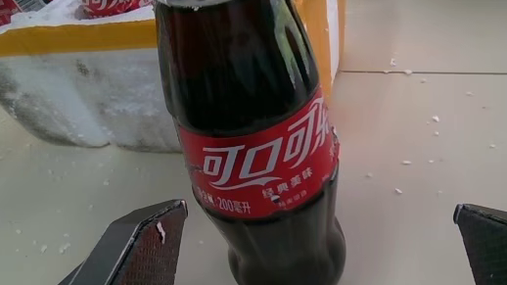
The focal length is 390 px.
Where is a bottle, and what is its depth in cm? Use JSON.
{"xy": [245, 104], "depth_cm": 10.6}
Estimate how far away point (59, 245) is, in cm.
24.9
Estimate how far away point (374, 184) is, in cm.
23.0
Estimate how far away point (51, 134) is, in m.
0.304
